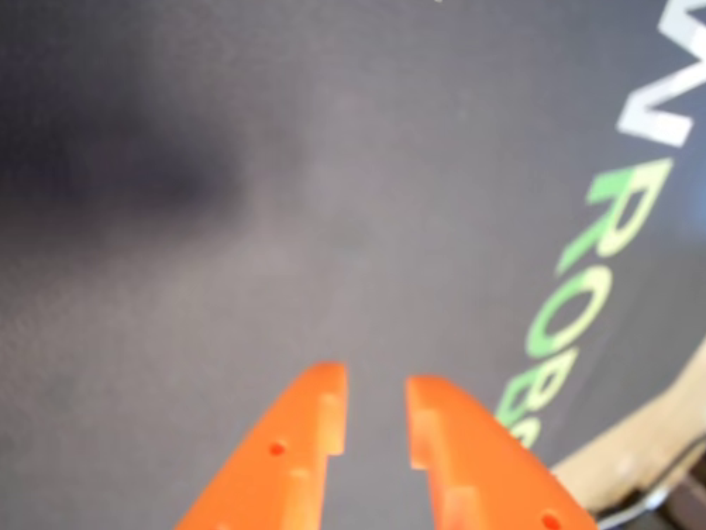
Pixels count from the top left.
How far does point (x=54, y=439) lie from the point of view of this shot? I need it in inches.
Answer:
5.4 inches.
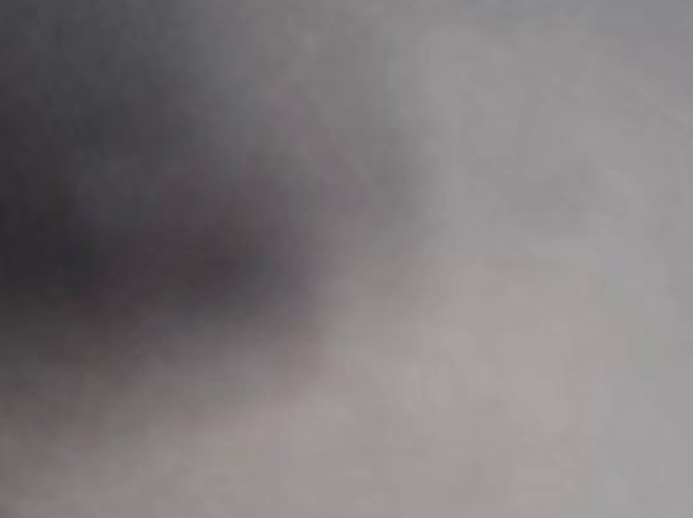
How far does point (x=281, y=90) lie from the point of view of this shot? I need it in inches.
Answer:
4.7 inches.
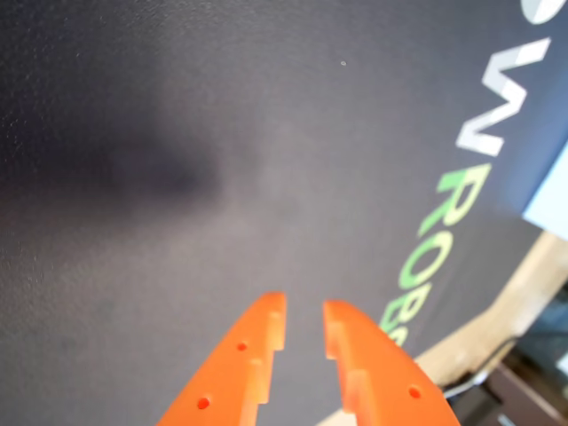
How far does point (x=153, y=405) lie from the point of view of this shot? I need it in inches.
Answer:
7.2 inches.
